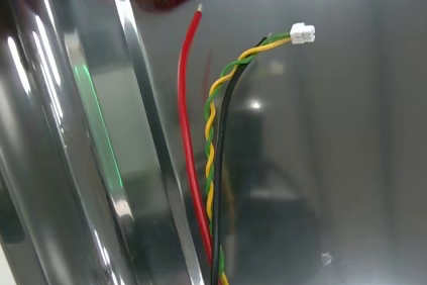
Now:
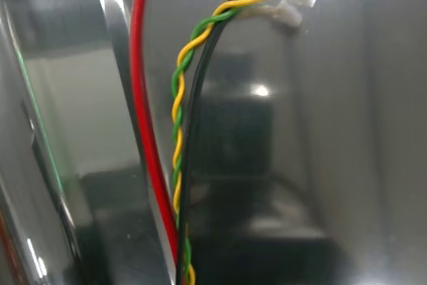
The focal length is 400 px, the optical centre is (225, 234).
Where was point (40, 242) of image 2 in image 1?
[96, 226]
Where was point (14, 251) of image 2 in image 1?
[80, 233]
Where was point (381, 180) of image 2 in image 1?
[324, 173]
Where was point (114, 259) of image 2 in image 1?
[146, 236]
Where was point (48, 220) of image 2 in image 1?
[101, 212]
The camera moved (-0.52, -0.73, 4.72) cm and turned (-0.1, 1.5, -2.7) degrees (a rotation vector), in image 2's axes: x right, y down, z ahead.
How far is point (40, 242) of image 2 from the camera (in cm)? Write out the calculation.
Same point in image 1: (96, 226)
Lens distortion: small
Corrected for the turn = (96, 226) rotated by (0.1, -1.5, 2.7) degrees = (85, 219)
Parallax in x = 85 - 40 = 45 px
Pixels from centre = 85 - 225 = -140 px
Depth = (focal length * move right - pixels from centre * move ahead) / parallax = (400 * (-0.52) - (-140) * 4.72) / 45 = (-208 - (-660.8)) / 45 = 452.8 / 45 = 10.1 cm
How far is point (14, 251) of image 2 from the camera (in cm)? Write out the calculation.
Same point in image 1: (80, 233)
Lens distortion: small
Corrected for the turn = (80, 233) rotated by (0.1, -1.5, 2.7) degrees = (68, 225)
Parallax in x = 68 - 14 = 54 px
Pixels from centre = 68 - 225 = -157 px
Depth = (focal length * move right - pixels from centre * move ahead) / parallax = (400 * (-0.52) - (-157) * 4.72) / 54 = (-208 - (-741.04)) / 54 = 533.04 / 54 = 9.9 cm
